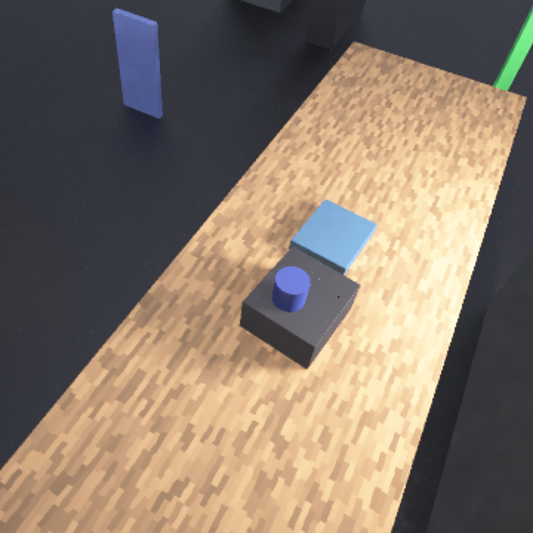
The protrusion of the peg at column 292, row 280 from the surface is 4.9cm.
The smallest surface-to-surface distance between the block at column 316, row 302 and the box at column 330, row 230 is 5.0cm.
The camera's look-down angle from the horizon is 51°.
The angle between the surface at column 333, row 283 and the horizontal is 0°.
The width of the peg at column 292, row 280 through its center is 5.5cm.
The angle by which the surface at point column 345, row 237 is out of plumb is 90°.
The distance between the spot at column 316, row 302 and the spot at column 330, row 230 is 21.8cm.
